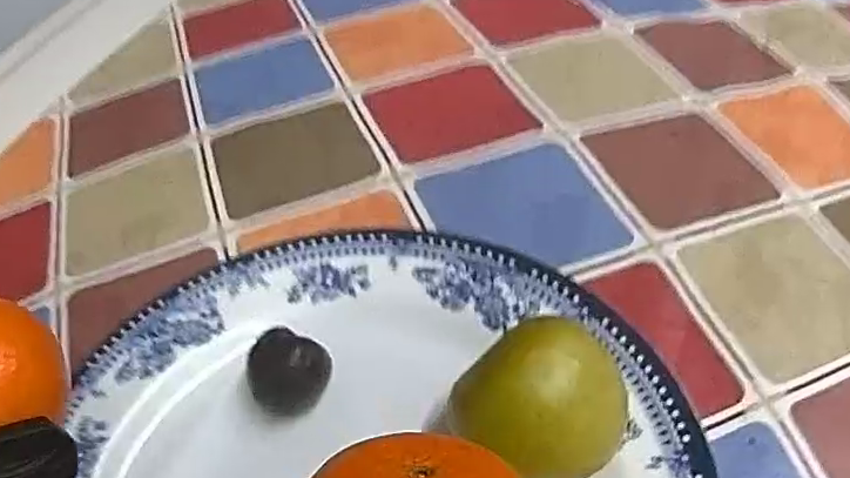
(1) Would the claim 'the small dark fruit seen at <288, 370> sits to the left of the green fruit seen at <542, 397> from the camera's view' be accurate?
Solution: yes
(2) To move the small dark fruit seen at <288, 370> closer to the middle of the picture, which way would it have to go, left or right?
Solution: right
